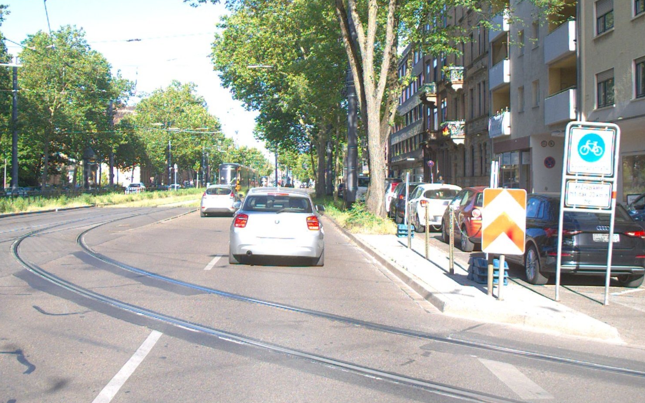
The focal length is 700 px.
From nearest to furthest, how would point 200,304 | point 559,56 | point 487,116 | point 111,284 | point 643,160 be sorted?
point 200,304
point 111,284
point 643,160
point 559,56
point 487,116

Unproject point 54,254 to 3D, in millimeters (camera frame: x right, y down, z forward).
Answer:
(-5377, 1007, 13883)

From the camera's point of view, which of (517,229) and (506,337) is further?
(517,229)

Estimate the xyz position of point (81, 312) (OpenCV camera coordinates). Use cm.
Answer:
(-274, 120, 791)

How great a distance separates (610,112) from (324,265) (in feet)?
61.7

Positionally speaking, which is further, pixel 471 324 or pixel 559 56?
pixel 559 56

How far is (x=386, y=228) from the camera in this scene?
21.3 m

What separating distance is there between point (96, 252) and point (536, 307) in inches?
373

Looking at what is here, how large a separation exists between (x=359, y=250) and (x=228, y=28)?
118 feet

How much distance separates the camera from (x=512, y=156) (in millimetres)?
39689

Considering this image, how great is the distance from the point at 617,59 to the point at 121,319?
78.8 ft

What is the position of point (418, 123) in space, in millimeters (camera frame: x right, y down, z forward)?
(9469, -7361, 69761)

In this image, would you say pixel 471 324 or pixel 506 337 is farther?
pixel 471 324

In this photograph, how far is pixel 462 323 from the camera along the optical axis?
24.9 feet

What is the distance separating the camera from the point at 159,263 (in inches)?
490

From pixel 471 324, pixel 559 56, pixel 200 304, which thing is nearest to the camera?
pixel 471 324

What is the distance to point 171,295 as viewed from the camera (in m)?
9.07

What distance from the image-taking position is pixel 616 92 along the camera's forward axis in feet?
87.4

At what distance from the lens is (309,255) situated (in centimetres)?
1220

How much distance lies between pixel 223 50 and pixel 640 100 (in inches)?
1311

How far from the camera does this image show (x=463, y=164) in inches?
2047

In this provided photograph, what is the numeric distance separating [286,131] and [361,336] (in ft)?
234

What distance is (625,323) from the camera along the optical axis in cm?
786
